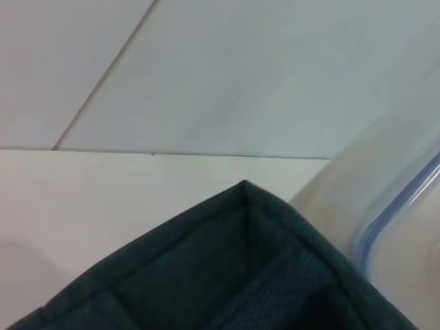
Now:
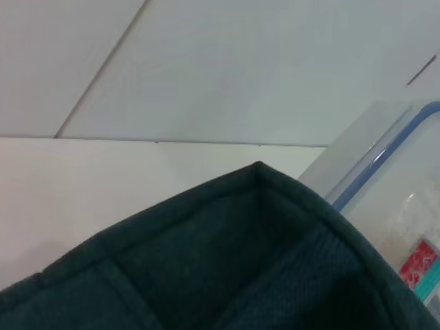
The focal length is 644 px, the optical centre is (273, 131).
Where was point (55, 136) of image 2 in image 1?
[54, 147]
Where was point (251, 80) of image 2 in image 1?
[250, 93]
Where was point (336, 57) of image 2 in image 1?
[335, 71]
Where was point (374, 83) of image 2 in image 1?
[374, 96]
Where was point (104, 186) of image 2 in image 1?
[102, 197]
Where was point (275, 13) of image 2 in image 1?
[272, 29]
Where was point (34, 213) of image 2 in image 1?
[31, 224]
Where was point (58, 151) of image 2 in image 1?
[58, 162]
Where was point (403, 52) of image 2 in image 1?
[402, 66]
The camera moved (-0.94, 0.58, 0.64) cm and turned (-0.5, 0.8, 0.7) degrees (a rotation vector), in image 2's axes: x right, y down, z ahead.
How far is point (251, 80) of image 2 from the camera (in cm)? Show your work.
In image 1: (250, 93)
Lens distortion: small
Corrected for the turn = (250, 93) rotated by (0.5, -0.8, -0.7) degrees = (240, 88)
Shift in x = 240 − 251 = -11 px
Pixels from centre = 240 − 273 = -33 px
Depth = (focal length × move right − pixels from centre × move ahead) / shift = (644 × (-0.94) − (-33) × 0.64) / (-11) = (-605.36 − (-21.12)) / (-11) = -584.24 / (-11) = 53.1 cm
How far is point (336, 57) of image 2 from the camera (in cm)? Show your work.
In image 1: (335, 71)
Lens distortion: small
Corrected for the turn = (335, 71) rotated by (0.5, -0.8, -0.7) degrees = (325, 65)
Shift in x = 325 − 336 = -11 px
Pixels from centre = 325 − 273 = 52 px
Depth = (focal length × move right − pixels from centre × move ahead) / shift = (644 × (-0.94) − 52 × 0.64) / (-11) = (-605.36 − 33.28) / (-11) = -638.64 / (-11) = 58.1 cm
